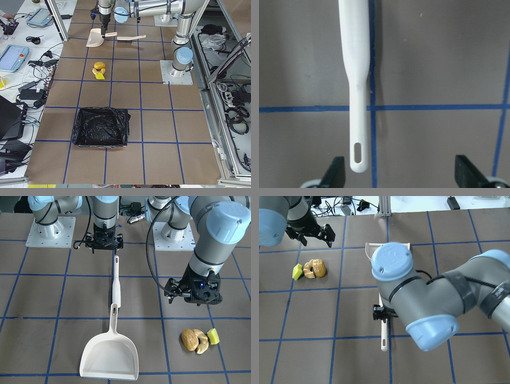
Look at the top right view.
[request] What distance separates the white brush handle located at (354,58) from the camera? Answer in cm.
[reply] 25.1 cm
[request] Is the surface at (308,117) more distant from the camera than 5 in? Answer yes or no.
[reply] yes
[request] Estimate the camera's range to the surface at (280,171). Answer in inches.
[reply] 13.7 in
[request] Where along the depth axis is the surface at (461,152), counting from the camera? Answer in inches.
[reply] 14.1 in
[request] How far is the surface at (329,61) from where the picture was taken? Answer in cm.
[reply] 30.6 cm
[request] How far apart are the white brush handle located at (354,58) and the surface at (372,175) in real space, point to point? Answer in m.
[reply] 0.238 m
